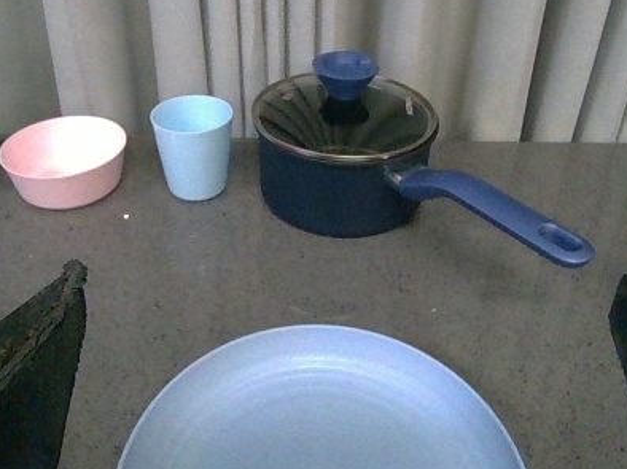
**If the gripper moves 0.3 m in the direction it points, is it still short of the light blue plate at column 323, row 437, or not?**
No.

